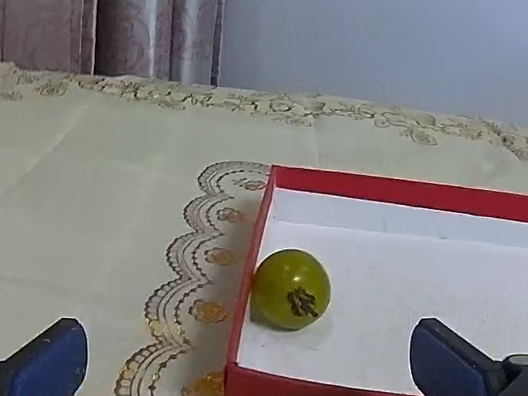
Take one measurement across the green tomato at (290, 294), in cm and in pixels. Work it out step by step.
True size ≈ 3.4 cm
Endpoints: (290, 249), (290, 329)
Apparent size = 329 - 249 = 80 px
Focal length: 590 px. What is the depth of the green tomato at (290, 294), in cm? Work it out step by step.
Depth = focal length × true size / apparent size = 590 × 3.4 / 80 = 25.1 cm
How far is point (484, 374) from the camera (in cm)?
10.0
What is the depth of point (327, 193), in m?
0.351
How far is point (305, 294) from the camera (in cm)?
24.2
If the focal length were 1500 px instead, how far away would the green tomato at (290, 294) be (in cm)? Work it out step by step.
Depth = focal length × true size / apparent size = 1500 × 3.4 / 80 = 63.8 cm
